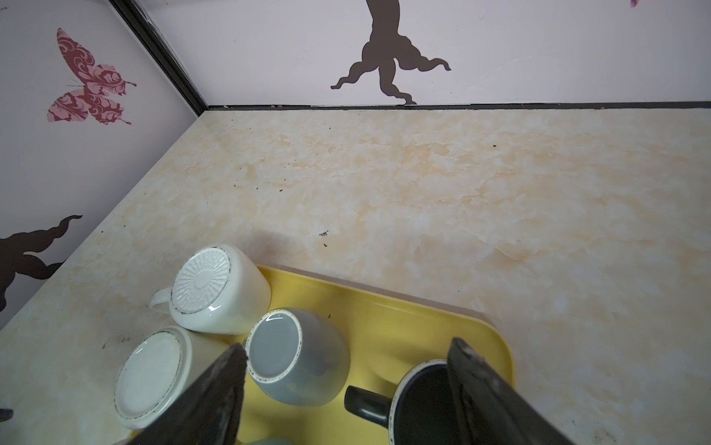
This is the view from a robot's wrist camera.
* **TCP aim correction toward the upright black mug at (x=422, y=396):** right: 0.05 m, down: 0.09 m
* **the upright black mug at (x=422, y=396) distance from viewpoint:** 0.17 m
